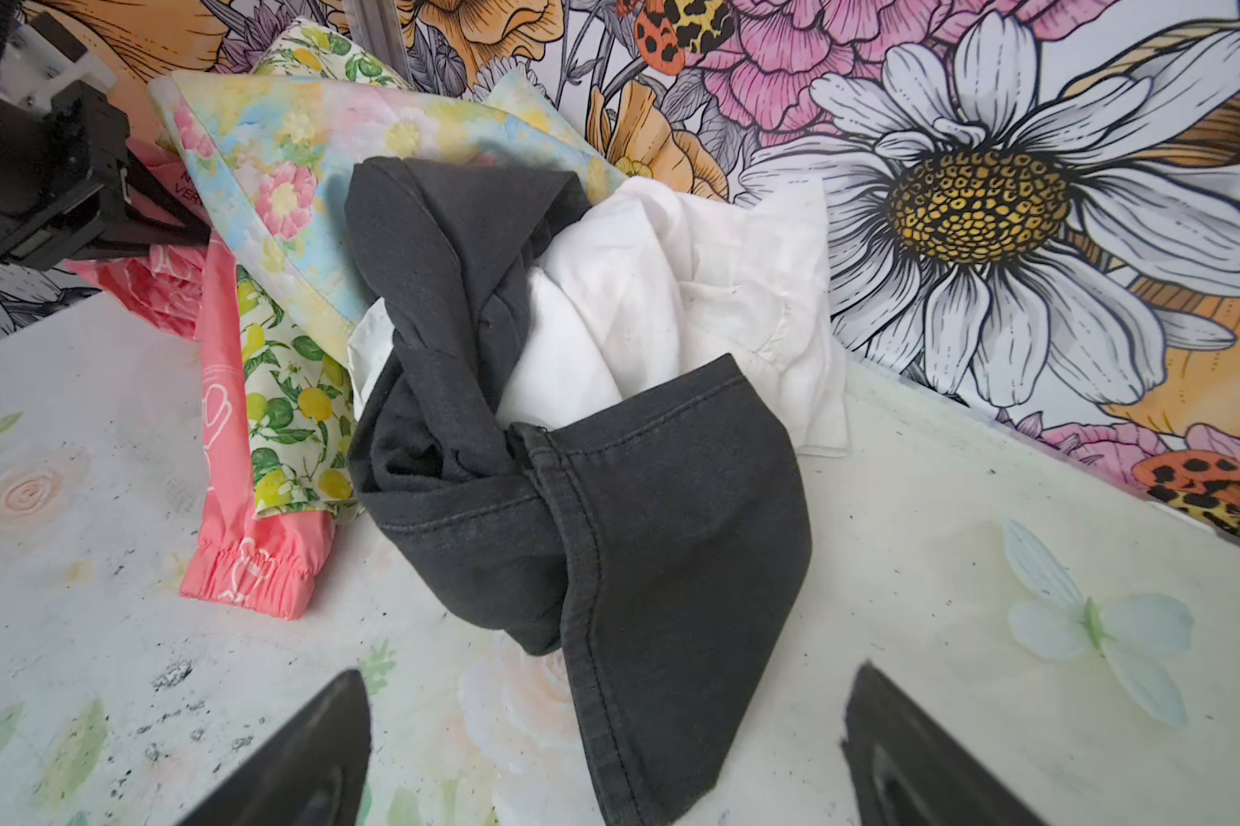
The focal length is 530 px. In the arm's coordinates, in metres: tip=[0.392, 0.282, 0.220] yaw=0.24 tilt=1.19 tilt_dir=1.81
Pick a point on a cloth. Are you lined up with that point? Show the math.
Cloth: pixel (225, 484)
Spot straight below the gripper: (598, 817)
Gap right in the picture ≈ -0.214 m
Gap up in the picture ≈ 0.142 m
Picture right, in the arm's axes = (cos(yaw), sin(yaw)) = (cos(0.24), sin(0.24)) = (0.971, 0.238)
Picture up, in the arm's axes = (-sin(yaw), cos(yaw)) = (-0.238, 0.971)
Move = gap right * picture right + gap up * picture up = -0.214 * (0.971, 0.238) + 0.142 * (-0.238, 0.971) = (-0.242, 0.087) m
Goal = tip + move = (0.392, 0.282) + (-0.242, 0.087) = (0.150, 0.369) m
Length of the move = sqrt((-0.242)^2 + 0.087^2) = 0.257 m
Lined up (within 0.02 m)? 0.257 >= 0.02, so no
